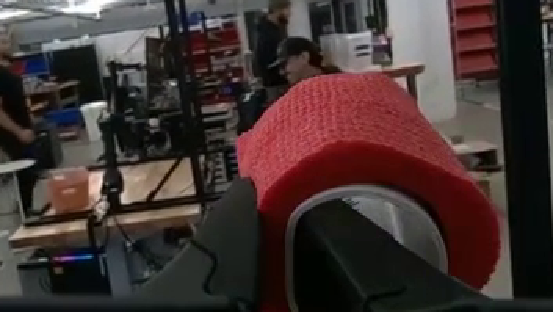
Operator: How far is pixel (525, 137) from where the picture was taken? In centimetres, please.
Robot: Maybe 56 centimetres.
Operator: How far is pixel (348, 289) located from pixel (489, 177)? In centimetres, please.
Robot: ~377 centimetres
Operator: Depth of pixel (348, 289) from the viewer? In centimetres, please.
Robot: Looks like 7 centimetres.
Operator: How far is pixel (94, 22) from me, looking through this camera? In centimetres, please.
Robot: It's roughly 512 centimetres from the lens.
